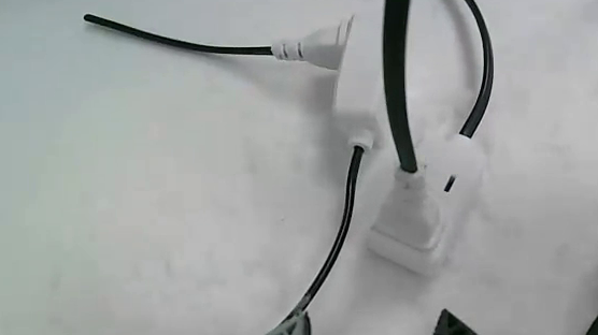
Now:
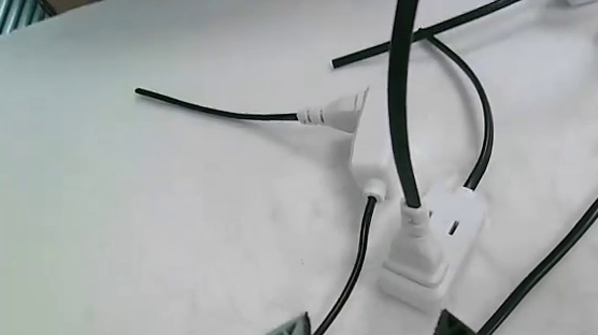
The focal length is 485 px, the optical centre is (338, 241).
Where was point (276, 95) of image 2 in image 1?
[246, 22]
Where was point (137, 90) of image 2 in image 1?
[86, 17]
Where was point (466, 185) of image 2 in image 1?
[462, 132]
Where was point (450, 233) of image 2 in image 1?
[445, 190]
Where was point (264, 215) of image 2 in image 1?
[240, 166]
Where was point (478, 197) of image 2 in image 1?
[475, 146]
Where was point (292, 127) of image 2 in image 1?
[265, 62]
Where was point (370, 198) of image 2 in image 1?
[356, 148]
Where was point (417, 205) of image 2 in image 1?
[414, 169]
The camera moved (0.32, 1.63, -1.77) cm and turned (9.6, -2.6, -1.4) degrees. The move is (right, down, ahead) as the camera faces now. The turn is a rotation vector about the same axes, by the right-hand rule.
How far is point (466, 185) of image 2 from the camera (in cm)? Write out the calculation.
Same point in image 1: (462, 132)
Lens distortion: small
Corrected for the turn = (462, 132) rotated by (-9.6, 2.6, 1.4) degrees = (484, 217)
Disparity in y = 217 - 185 = 32 px
Pixels from centre = 217 - 241 = -24 px
Depth = (focal length * move down - pixels from centre * move ahead) / disparity = (485 * 1.63 - (-24) * (-1.77)) / 32 = (790.55 - 42.48) / 32 = 748.07 / 32 = 23.4 cm
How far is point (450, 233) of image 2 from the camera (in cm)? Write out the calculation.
Same point in image 1: (445, 190)
Lens distortion: small
Corrected for the turn = (445, 190) rotated by (-9.6, 2.6, 1.4) degrees = (468, 274)
Disparity in y = 274 - 233 = 41 px
Pixels from centre = 274 - 241 = 33 px
Depth = (focal length * move down - pixels from centre * move ahead) / disparity = (485 * 1.63 - 33 * (-1.77)) / 41 = (790.55 - (-58.41)) / 41 = 848.96 / 41 = 20.7 cm
